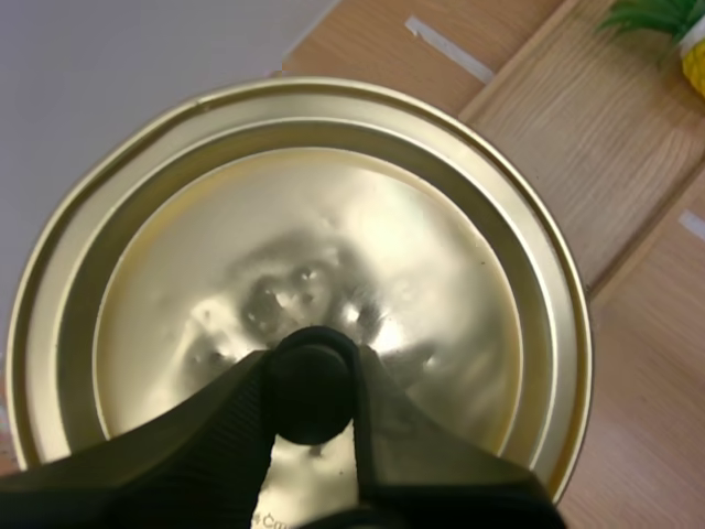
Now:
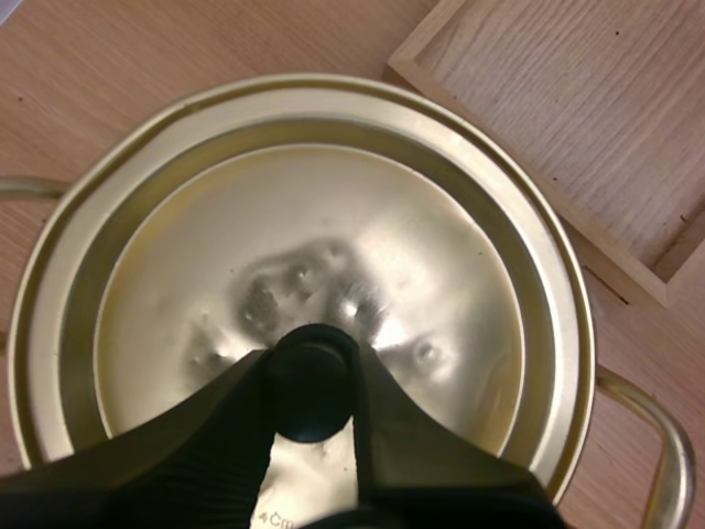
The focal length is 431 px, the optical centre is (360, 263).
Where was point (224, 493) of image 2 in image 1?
on the gripper
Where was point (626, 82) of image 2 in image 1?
[544, 199]
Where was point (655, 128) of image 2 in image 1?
[565, 228]
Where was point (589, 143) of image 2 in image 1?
hidden
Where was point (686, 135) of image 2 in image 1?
[587, 232]
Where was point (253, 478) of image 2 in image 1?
on the gripper
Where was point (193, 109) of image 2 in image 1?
moved
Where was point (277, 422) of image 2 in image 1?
on the gripper
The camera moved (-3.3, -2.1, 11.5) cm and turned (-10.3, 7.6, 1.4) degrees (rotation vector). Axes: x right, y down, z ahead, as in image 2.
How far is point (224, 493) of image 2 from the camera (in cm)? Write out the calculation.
In image 1: it moves with the camera, so can't triangulate
Depth: about 8.5 cm
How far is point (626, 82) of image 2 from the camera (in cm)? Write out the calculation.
In image 1: (544, 199)
Lens distortion: small
Without the rotation = (544, 199) rotated by (10.3, -7.6, -1.4) degrees = (483, 118)
Disparity in x = 483 - 626 = -143 px
Pixels from centre = 483 - 360 = 123 px
Depth = (focal length * move right - pixels from centre * move ahead) / disparity = (431 * (-3.3) - 123 * 11.5) / (-143) = (-1422.3 - 1414.5) / (-143) = -2836.8 / (-143) = 19.8 cm
